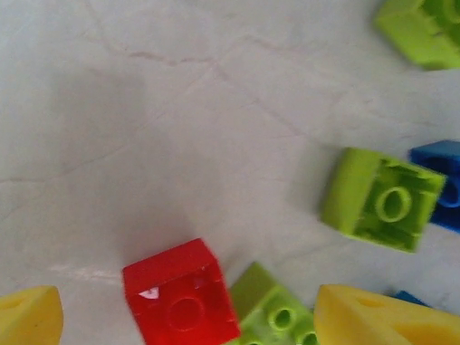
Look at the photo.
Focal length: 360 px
If someone crossed the blue brick at <455, 188> over to the gripper's opposite side, would it move left or right as seen by the camera? Format: JSON Answer: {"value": "left"}
To fix the centring error on the blue brick at <455, 188>, should the camera be rotated left or right? Format: JSON Answer: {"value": "right"}
